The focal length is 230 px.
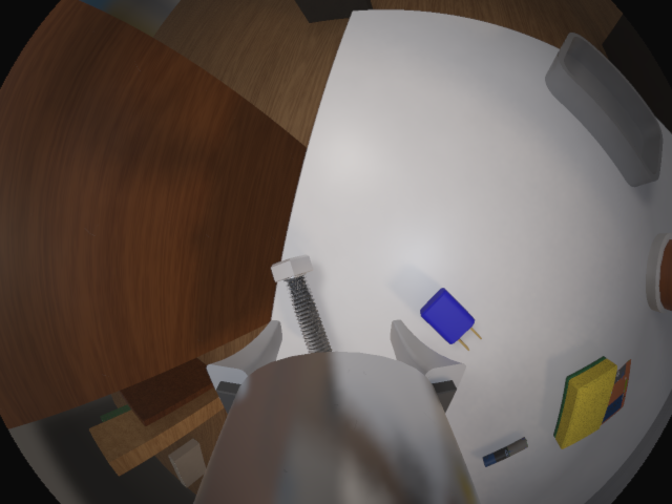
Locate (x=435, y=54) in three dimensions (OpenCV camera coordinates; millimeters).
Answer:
(96, -191, 152)

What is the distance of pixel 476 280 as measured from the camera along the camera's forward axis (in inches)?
6.07

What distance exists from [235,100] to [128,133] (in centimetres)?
29.0

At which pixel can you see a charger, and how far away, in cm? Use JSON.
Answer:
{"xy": [447, 317], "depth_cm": 14.5}

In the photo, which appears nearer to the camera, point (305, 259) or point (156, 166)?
point (305, 259)

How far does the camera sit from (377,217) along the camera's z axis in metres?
0.178

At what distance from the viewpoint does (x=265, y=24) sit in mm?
987

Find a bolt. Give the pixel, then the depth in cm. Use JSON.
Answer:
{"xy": [302, 301], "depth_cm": 17.7}

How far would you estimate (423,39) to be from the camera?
15.4 centimetres

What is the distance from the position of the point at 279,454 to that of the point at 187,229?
544 mm

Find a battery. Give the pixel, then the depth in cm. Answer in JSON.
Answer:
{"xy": [503, 450], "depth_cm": 12.9}

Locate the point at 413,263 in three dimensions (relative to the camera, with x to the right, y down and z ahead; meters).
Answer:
(0.059, 0.008, 0.170)

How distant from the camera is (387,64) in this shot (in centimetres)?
16.8

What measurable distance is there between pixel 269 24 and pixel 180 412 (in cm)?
242.6

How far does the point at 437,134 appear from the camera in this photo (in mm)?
159

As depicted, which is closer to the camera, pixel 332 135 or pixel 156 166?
pixel 332 135

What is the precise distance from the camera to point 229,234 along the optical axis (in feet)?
1.947

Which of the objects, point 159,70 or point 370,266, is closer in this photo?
point 370,266

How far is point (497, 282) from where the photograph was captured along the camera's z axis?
0.148m

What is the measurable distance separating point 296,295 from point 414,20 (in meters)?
0.313
